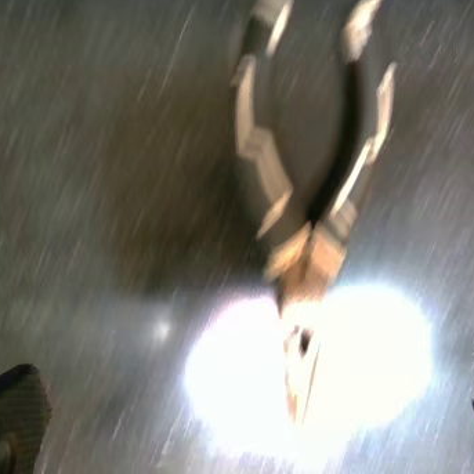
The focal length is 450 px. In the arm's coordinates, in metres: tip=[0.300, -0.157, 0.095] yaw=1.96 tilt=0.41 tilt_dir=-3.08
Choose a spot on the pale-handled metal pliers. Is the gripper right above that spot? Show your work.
Pale-handled metal pliers: pixel (306, 270)
Where the gripper would land: (237, 299)
Gap right in the picture ≈ 0.025 m
Gap up in the picture ≈ 0.014 m
Picture right, in the arm's axes = (cos(yaw), sin(yaw)) = (cos(1.96), sin(1.96)) = (-0.379, 0.925)
Picture up, in the arm's axes = (-sin(yaw), cos(yaw)) = (-0.925, -0.379)
Move = gap right * picture right + gap up * picture up = 0.025 * (-0.379, 0.925) + 0.014 * (-0.925, -0.379) = (-0.022, 0.018) m
Target = tip + move = (0.300, -0.157) + (-0.022, 0.018) = (0.278, -0.139) m
Length of the move = sqrt((-0.022)^2 + 0.018^2) = 0.028 m
Lined up (within 0.02 m)? 0.028 >= 0.02, so no
